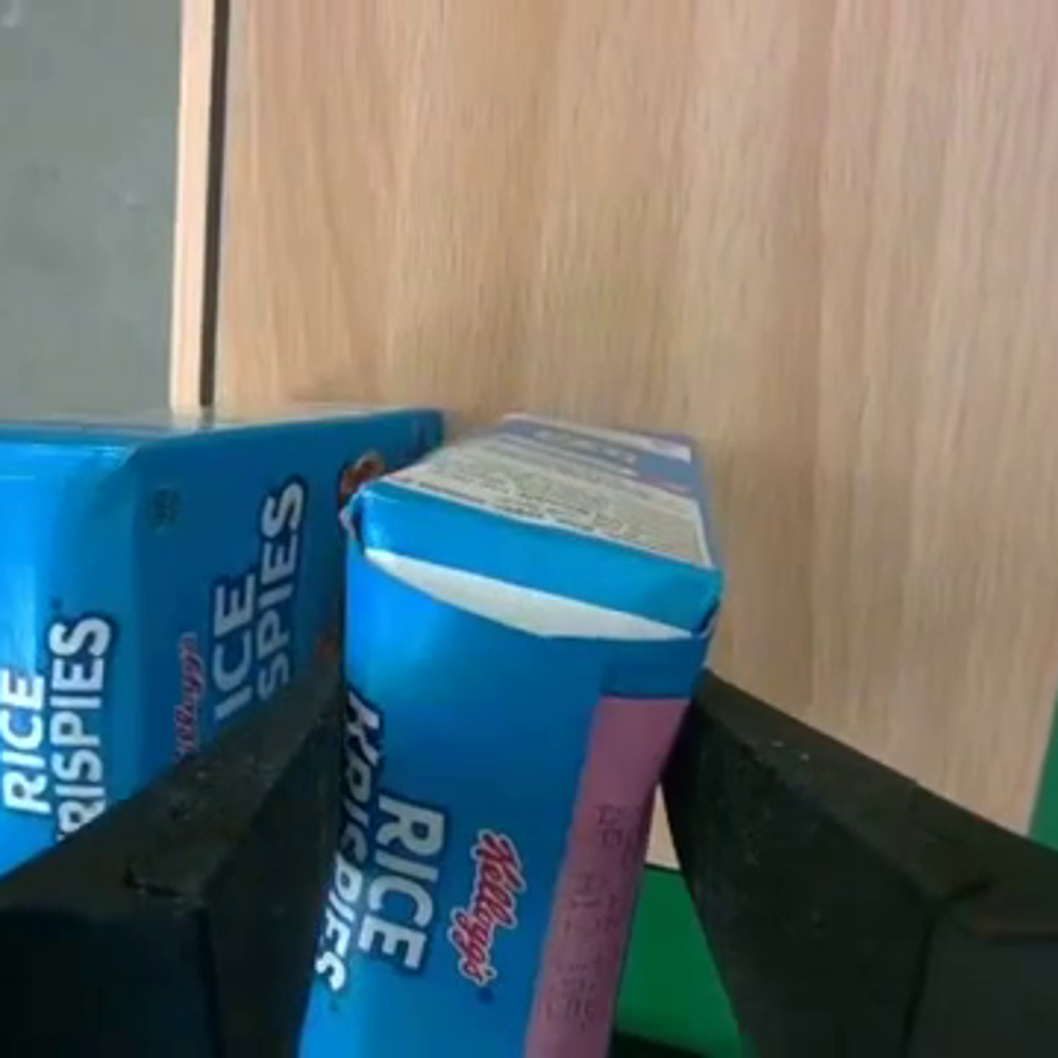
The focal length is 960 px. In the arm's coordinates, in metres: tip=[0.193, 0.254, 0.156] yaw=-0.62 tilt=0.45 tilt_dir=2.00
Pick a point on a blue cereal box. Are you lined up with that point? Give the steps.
Blue cereal box: pixel (498, 739)
Going straight down, the gripper lands at: (504, 704)
Error right in the picture ≈ 0.005 m
Error up in the picture ≈ 0.003 m
Picture right, in the arm's axes = (cos(yaw), sin(yaw)) = (cos(-0.62), sin(-0.62)) = (0.814, -0.581)
Picture up, in the arm's axes = (-sin(yaw), cos(yaw)) = (0.581, 0.814)
Move = error right · picture right + error up · picture up = 0.005 · (0.814, -0.581) + 0.003 · (0.581, 0.814) = (0.006, 0.000) m
Goal = tip + move = (0.193, 0.254) + (0.006, 0.000) = (0.199, 0.254) m
Distance to move = √(0.006² + 0.000²) = 0.006 m
Lined up (within 0.02 m)? 0.006 < 0.02, so yes
